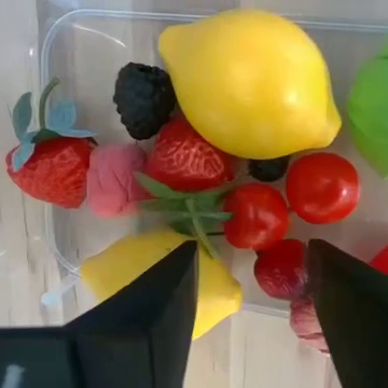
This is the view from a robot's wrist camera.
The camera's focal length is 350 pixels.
From the jaws, how far left or right is the tub at pixel column 51, row 65? Answer in meters. Count right as positive. -0.084
From what the wrist cam shows, up or down to be dead-on the tub at pixel column 51, row 65? up
How far forward until the jaws are level with the tub at pixel column 51, row 65? Answer in meters. 0.063
